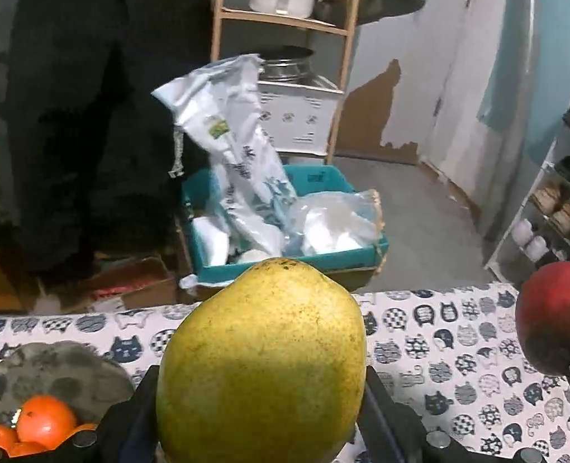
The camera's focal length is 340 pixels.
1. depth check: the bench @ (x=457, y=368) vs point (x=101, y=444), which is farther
bench @ (x=457, y=368)
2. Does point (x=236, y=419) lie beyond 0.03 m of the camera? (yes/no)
Yes.
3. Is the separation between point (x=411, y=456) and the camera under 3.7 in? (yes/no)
Yes.
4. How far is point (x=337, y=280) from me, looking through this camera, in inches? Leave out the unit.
24.6
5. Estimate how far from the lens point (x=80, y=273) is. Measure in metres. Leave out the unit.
0.745
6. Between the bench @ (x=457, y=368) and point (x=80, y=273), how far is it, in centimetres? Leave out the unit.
83.5
